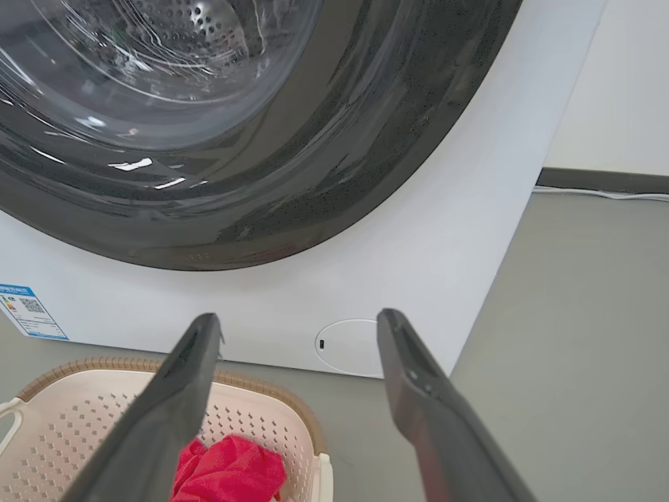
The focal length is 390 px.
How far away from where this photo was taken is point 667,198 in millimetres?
836

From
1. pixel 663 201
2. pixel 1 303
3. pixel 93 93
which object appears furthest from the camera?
pixel 663 201

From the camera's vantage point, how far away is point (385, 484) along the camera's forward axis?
425mm

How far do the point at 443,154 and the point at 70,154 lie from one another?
0.293 meters

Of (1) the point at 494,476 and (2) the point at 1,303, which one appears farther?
(2) the point at 1,303

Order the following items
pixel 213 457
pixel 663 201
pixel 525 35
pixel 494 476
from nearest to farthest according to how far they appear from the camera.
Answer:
pixel 494 476 → pixel 525 35 → pixel 213 457 → pixel 663 201

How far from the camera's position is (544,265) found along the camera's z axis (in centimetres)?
69.4

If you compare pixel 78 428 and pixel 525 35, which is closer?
pixel 525 35

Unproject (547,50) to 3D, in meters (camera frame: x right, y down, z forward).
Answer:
(0.131, -0.124, 0.254)

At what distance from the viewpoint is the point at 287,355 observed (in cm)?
47.6

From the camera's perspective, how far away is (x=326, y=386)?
50.4 centimetres

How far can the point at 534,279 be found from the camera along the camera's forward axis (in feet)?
2.207

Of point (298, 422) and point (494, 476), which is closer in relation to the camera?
point (494, 476)

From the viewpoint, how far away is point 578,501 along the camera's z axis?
0.424 metres

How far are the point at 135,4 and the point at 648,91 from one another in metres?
0.833

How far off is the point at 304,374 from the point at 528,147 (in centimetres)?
36.6

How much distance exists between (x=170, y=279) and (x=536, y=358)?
49.2 centimetres

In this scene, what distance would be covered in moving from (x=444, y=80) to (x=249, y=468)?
35.1 cm

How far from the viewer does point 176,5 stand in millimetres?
275

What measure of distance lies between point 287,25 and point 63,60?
0.188m

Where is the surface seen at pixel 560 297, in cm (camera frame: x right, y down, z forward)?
(34.9, 7.3, 64.5)

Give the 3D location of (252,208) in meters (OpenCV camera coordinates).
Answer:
(-0.063, -0.033, 0.298)

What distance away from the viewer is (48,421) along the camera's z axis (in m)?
0.352
